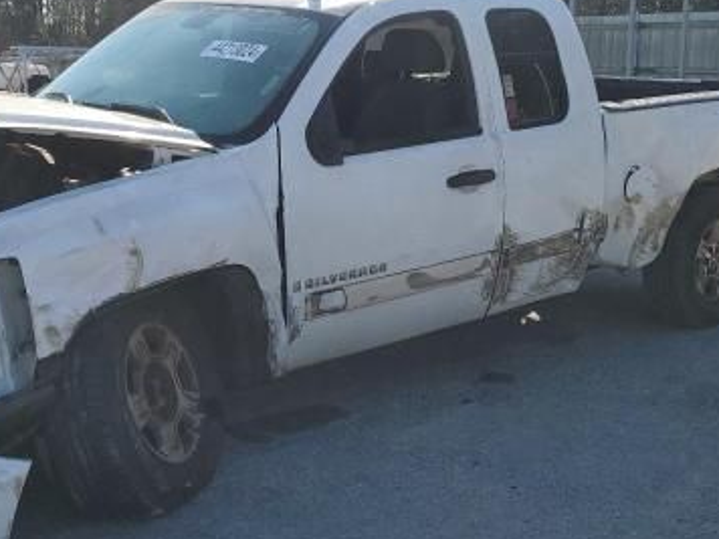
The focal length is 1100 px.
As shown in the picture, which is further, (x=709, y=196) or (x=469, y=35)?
(x=709, y=196)

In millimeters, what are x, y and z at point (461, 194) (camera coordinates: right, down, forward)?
(466, -345, 5131)

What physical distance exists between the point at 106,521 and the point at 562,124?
3.11 metres

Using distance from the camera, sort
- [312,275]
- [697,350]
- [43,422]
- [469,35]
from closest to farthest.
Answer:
[43,422], [312,275], [469,35], [697,350]

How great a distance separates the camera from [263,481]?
446 cm

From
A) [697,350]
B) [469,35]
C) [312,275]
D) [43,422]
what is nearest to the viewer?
[43,422]

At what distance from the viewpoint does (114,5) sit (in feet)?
159

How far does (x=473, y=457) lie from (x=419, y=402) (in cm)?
72

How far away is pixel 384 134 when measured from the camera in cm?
489

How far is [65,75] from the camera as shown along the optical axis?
212 inches

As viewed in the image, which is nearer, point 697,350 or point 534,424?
point 534,424

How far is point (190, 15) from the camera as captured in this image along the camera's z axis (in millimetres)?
5325

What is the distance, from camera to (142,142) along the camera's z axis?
3.83 m

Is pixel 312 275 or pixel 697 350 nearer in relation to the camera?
pixel 312 275

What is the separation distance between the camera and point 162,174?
13.0 ft

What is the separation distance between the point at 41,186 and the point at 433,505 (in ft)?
6.29

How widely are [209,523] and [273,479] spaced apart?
1.59 ft

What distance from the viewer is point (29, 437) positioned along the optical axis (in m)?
3.57

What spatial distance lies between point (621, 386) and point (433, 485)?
5.70ft

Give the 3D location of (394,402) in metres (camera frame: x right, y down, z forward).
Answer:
(0.17, 0.66, 5.46)

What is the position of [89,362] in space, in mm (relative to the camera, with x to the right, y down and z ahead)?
(-917, 317, 3689)

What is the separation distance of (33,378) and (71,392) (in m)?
0.15

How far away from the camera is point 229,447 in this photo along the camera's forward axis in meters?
4.82
